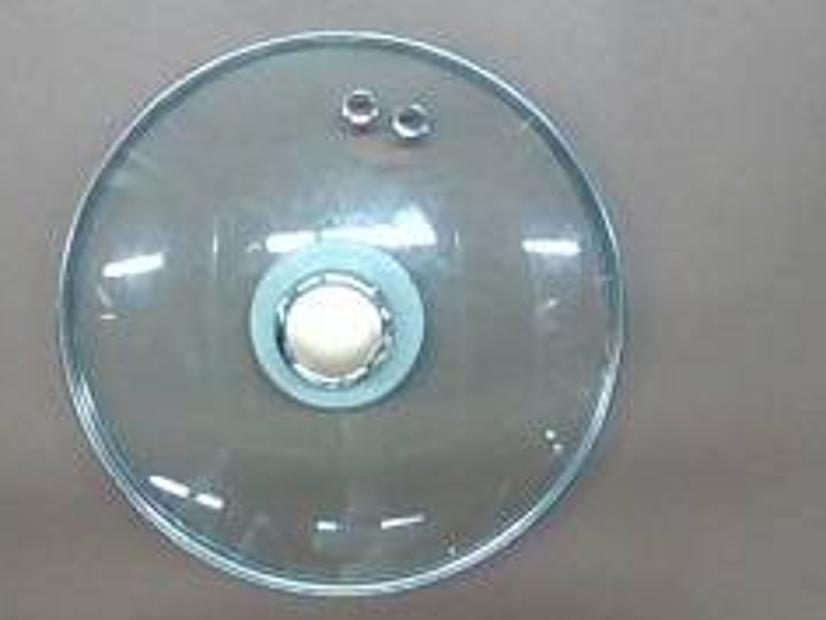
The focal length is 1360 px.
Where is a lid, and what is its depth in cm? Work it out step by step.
Location: (229, 380)
Edge pixels: (141, 113), (540, 512)
Apparent span = sqrt((540 - 141)**2 + (512 - 113)**2) = 564 px
Real span ~ 23.7 cm
Distance = focal length * real span / apparent span = 1360 * 23.7 / 564 = 57.1 cm
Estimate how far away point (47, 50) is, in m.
0.570
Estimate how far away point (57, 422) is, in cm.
58.7
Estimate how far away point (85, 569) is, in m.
0.593
